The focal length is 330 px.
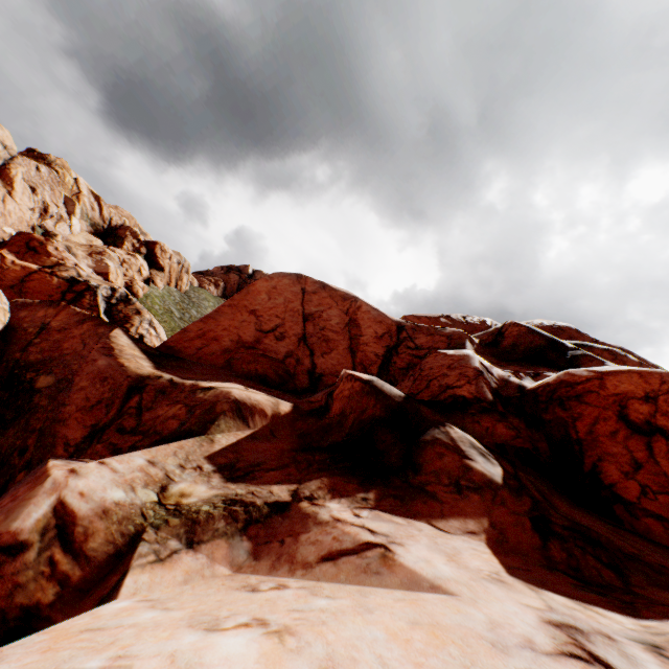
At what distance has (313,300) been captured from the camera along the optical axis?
26.0 metres

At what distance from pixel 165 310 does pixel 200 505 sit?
138 ft

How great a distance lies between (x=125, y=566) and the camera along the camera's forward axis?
5723mm

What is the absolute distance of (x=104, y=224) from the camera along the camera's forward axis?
154 ft

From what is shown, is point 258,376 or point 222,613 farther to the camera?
point 258,376

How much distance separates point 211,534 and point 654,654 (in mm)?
6921

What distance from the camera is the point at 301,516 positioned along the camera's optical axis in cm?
751

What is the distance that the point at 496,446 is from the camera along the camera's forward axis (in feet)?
41.9

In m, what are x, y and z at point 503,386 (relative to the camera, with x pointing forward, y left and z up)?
(15.84, -8.00, -2.45)

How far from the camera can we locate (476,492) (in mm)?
8805

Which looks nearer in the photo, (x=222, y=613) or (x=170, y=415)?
(x=222, y=613)

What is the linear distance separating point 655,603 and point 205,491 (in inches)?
341

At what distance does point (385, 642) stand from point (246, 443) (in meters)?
8.26

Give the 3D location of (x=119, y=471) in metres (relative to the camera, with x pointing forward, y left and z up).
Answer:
(7.35, 4.72, -3.02)

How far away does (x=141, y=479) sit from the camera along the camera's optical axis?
24.7ft

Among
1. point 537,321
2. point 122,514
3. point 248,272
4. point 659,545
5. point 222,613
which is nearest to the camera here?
point 222,613

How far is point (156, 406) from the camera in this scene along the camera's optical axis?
40.7 feet

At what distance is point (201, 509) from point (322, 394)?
869cm

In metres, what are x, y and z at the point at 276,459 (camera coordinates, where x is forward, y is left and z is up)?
(10.57, 1.83, -3.95)

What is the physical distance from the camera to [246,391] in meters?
13.3

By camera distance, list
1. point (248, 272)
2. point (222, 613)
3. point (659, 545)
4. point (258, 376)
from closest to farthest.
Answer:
point (222, 613)
point (659, 545)
point (258, 376)
point (248, 272)

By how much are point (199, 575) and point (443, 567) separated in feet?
14.1

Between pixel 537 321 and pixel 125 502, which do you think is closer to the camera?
pixel 125 502
